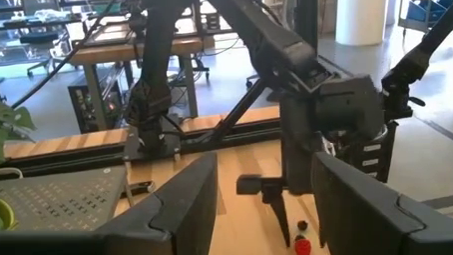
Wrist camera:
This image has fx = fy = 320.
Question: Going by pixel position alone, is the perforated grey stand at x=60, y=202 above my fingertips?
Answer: No.

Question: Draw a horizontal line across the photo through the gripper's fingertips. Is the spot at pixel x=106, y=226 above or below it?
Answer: In the photo, the spot at pixel x=106, y=226 is below the gripper's fingertips.

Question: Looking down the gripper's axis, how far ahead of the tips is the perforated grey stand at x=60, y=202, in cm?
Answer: Roughly 22.8 cm ahead of the tips.

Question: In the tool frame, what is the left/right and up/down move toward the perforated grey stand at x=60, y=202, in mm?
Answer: It's 228 mm left and 181 mm down.

